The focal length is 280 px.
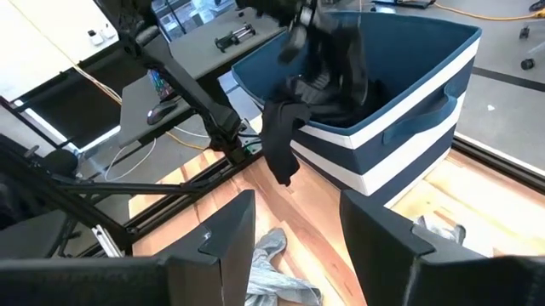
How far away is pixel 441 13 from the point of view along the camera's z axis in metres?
2.701

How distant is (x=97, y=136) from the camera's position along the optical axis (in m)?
3.390

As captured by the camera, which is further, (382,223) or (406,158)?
(406,158)

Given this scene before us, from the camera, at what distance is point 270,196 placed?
2.177ft

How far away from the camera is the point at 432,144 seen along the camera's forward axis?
476mm

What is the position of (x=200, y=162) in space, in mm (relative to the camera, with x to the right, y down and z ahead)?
(-241, 29, 863)

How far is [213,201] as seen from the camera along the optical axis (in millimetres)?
727

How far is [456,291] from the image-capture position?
49 millimetres

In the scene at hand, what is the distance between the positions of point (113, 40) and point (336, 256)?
333.3 cm

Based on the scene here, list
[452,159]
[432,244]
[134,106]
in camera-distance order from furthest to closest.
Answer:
[134,106]
[452,159]
[432,244]

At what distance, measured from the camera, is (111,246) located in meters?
0.650

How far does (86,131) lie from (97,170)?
1.894ft

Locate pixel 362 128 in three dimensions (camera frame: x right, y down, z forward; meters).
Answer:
(0.104, -0.030, 0.339)

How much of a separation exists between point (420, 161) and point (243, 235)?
19.10 inches

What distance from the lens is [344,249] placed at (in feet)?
1.658

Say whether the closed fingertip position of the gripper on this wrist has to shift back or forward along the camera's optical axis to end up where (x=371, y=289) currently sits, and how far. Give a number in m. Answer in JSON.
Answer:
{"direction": "back", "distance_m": 0.028}

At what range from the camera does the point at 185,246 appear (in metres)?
0.062

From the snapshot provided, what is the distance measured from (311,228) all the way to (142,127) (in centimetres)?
81.6

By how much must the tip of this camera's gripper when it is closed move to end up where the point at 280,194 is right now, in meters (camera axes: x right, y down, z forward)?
(-0.004, 0.078, 0.547)

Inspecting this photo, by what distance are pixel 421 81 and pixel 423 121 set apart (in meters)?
0.052

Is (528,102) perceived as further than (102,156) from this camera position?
No

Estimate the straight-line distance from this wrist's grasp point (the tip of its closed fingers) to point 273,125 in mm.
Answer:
264

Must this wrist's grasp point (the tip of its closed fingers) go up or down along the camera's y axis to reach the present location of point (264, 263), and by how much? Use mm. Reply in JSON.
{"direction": "down", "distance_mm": 181}

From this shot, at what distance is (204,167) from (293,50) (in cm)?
53.2

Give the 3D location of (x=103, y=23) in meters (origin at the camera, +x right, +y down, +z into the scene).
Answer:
(-1.779, -1.329, 2.793)

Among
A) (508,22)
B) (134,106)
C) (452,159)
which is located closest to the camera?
(452,159)

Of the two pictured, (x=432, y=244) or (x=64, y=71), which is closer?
(x=432, y=244)
